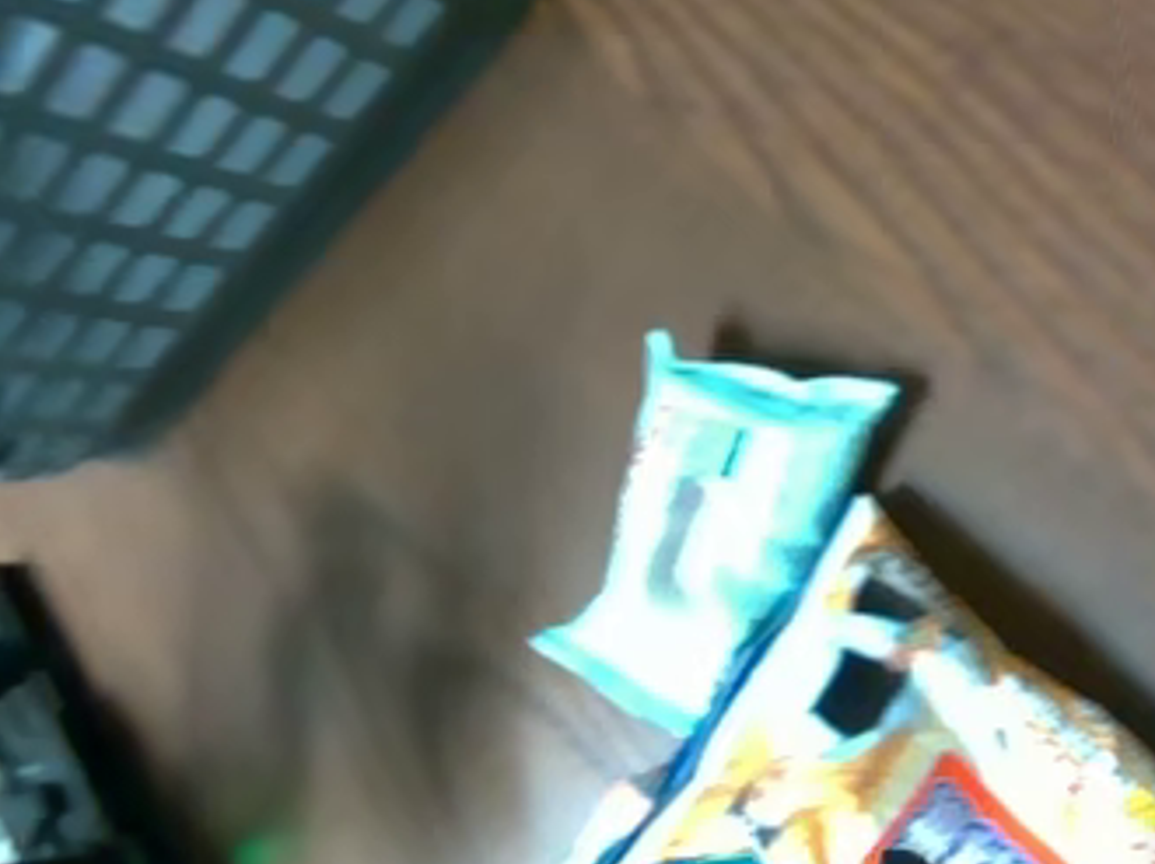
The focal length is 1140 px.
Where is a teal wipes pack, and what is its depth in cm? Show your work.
Position in the image: (754, 435)
Edges: (639, 716), (769, 372)
Size in the image = √((769 - 639)² + (716 - 372)²) = 368 px
Physical size ≈ 11.8 cm
Distance = focal length · physical size / size in the image = 1140 · 11.8 / 368 = 36.6 cm
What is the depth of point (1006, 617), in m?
0.333
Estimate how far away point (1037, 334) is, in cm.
33.4
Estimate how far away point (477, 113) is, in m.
0.456
